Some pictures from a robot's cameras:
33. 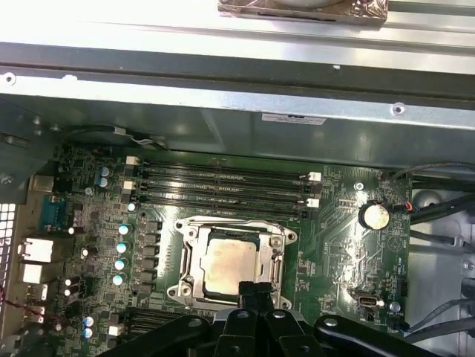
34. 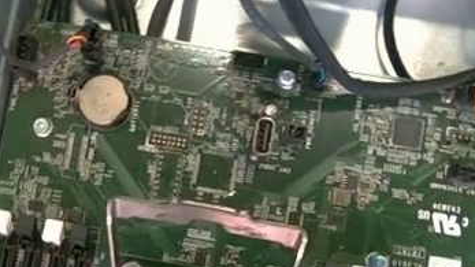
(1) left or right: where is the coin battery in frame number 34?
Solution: left
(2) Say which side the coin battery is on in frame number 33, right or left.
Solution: right
